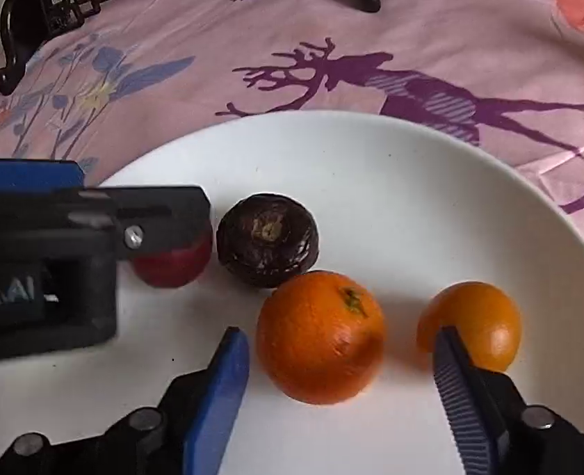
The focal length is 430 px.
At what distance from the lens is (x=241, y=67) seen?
28.1cm

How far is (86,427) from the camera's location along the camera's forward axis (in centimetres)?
15.5

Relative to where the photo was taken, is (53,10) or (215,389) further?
(53,10)

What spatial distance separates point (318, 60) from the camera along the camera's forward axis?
275mm

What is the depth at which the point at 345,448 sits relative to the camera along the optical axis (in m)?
0.14

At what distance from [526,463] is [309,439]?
93 millimetres

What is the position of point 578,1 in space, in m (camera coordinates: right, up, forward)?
(0.277, 0.237, 0.305)

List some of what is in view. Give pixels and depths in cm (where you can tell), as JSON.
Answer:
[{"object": "large orange", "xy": [321, 336], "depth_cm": 12.7}, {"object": "wrinkled dark fruit", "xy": [268, 240], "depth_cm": 16.7}, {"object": "smaller orange", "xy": [471, 323], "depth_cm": 12.5}, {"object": "plum", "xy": [169, 264]}]

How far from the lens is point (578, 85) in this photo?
0.23 meters

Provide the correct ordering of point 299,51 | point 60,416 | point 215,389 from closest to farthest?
point 215,389 < point 60,416 < point 299,51

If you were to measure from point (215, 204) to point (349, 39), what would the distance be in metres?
0.18

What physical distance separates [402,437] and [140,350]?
112mm

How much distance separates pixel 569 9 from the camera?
0.969 ft

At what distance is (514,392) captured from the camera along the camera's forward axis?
8.1cm

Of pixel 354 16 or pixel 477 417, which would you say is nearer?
pixel 477 417

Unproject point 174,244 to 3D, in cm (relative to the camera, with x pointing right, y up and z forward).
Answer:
(-3.4, -0.2, 12.0)

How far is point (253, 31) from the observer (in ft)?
1.02

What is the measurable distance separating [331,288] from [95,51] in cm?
34.6
